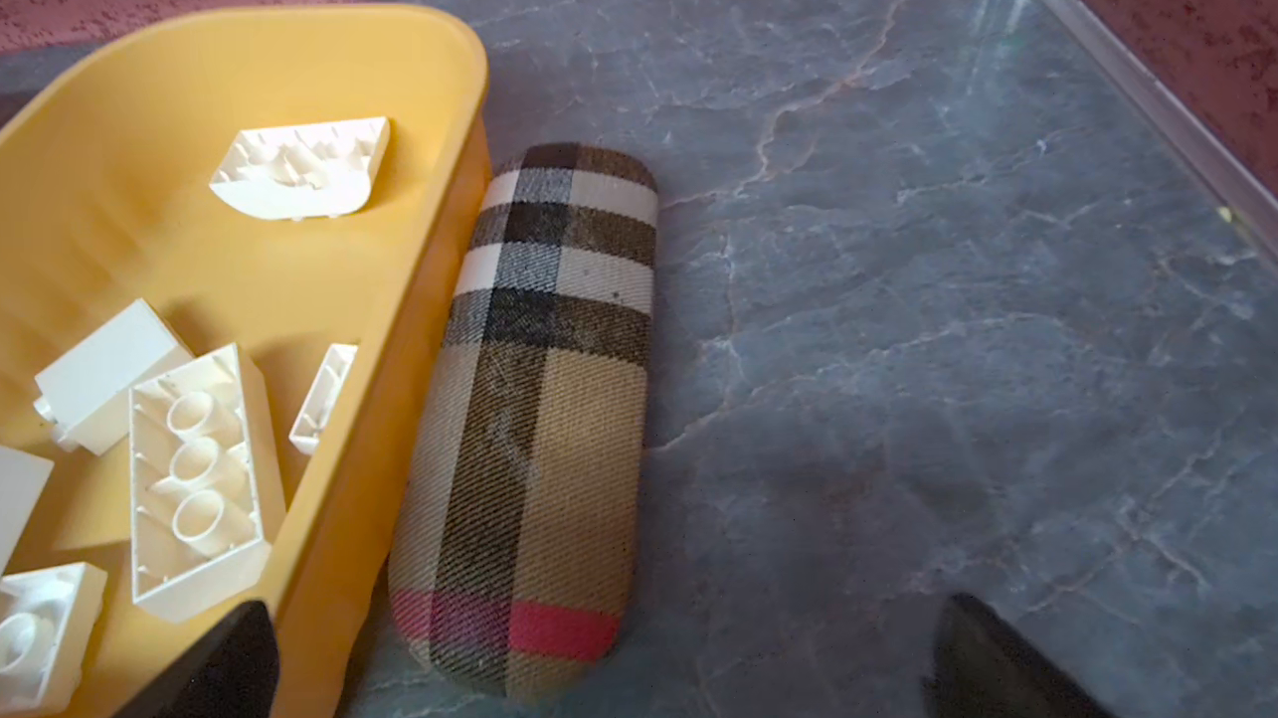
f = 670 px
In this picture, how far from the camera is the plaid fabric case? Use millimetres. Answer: Roughly 173 mm from the viewpoint.
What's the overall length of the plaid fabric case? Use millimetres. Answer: I'd guess 154 mm.
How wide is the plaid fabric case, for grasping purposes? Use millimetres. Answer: 58 mm wide.
